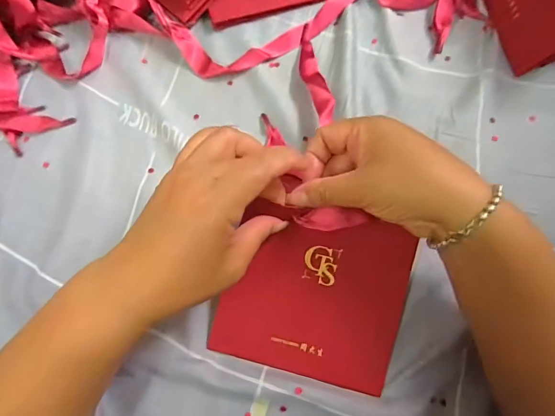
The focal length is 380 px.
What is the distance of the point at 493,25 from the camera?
1.265 feet

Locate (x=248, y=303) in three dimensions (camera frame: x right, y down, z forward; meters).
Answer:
(-0.023, 0.076, 0.298)

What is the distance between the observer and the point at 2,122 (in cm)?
35.5

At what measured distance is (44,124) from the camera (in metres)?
0.354

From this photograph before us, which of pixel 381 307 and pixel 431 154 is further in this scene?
pixel 381 307

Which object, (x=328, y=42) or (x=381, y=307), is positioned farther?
(x=328, y=42)

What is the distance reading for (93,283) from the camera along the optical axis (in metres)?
0.222

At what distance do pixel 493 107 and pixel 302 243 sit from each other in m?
0.231

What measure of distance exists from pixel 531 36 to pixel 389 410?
1.168 ft

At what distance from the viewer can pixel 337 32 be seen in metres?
0.382

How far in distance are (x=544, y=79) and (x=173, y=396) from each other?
1.449ft

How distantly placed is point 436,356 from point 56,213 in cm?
33.6

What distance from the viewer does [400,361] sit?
29.8 cm

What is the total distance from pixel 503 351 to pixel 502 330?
16mm

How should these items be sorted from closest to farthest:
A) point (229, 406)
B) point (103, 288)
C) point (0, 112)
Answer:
point (103, 288)
point (229, 406)
point (0, 112)

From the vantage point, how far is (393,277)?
0.974ft

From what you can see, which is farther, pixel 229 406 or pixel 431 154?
pixel 229 406

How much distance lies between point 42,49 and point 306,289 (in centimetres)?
34.6

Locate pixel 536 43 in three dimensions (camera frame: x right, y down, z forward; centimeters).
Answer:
(24.1, -15.3, 35.0)

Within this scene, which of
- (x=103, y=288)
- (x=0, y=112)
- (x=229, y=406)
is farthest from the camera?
(x=0, y=112)

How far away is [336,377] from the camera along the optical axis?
0.962 feet

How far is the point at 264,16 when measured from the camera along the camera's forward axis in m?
0.396

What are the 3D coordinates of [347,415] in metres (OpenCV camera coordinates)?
(0.053, 0.158, 0.288)
